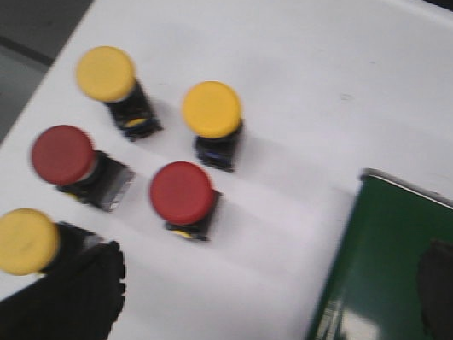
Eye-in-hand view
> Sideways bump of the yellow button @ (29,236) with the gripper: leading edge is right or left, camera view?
Left.
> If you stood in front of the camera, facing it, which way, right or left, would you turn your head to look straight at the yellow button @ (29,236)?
Right.
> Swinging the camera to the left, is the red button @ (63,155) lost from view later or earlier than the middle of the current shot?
Later.
